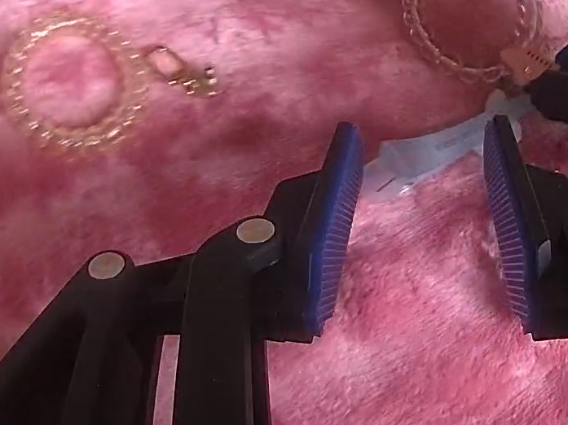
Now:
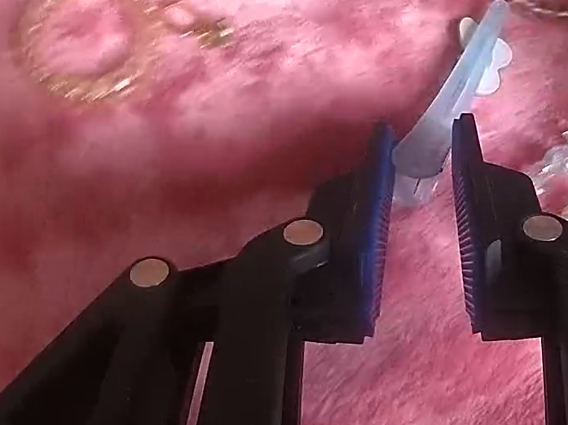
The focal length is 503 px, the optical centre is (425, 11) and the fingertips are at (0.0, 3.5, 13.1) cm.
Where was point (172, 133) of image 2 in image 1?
[165, 182]
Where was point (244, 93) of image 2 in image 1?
[234, 141]
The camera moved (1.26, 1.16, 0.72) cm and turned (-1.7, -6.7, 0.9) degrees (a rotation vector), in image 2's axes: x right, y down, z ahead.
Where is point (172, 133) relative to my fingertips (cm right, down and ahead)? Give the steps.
Same point in image 1: (165, 182)
Lens distortion: too large to triangulate
Depth ≈ 12.3 cm
Right of the camera ≈ -7.0 cm
Down from the camera ≈ 3.4 cm
Offset = (right, down, depth) - fingertips = (-7.0, 3.4, 12.3) - (0.0, 3.5, 13.1) = (-7.0, -0.1, -0.8) cm
Between the fingers? no
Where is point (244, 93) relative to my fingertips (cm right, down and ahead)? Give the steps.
Same point in image 1: (234, 141)
Lens distortion: too large to triangulate
Depth ≈ 13.6 cm
Right of the camera ≈ -5.2 cm
Down from the camera ≈ 2.3 cm
Offset = (right, down, depth) - fingertips = (-5.2, 2.3, 13.6) - (0.0, 3.5, 13.1) = (-5.2, -1.2, 0.5) cm
Between the fingers? no
